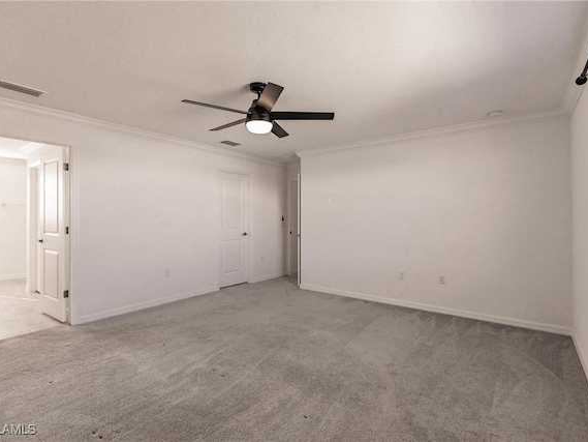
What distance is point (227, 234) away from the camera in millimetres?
5663

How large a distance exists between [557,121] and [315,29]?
125 inches

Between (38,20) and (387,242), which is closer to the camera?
(38,20)

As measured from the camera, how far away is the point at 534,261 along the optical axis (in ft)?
11.7

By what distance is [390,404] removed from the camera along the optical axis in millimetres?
2104

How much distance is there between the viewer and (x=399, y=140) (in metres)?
4.50

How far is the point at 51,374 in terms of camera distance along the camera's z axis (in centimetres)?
252

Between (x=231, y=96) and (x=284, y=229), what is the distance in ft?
13.4

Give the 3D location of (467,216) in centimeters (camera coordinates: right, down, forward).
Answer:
(226, -5, 397)

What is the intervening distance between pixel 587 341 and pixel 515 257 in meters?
1.29

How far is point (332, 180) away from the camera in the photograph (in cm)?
525

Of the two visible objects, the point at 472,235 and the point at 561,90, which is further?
the point at 472,235

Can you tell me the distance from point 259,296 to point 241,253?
3.96 ft

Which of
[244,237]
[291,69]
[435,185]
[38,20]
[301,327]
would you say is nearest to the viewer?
[38,20]

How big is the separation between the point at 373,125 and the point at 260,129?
1896mm

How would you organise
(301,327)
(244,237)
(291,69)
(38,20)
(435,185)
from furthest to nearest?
(244,237) → (435,185) → (301,327) → (291,69) → (38,20)

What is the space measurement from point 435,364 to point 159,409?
7.26 feet

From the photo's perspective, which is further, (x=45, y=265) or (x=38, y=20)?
(x=45, y=265)

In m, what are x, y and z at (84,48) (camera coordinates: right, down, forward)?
(-1.51, -1.24, 2.22)

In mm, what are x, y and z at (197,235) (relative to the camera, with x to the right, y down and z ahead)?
(-1597, 240, 5102)

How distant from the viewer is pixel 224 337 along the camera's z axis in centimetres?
325

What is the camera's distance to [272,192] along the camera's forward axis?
651 cm

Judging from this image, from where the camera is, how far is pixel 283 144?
5012mm
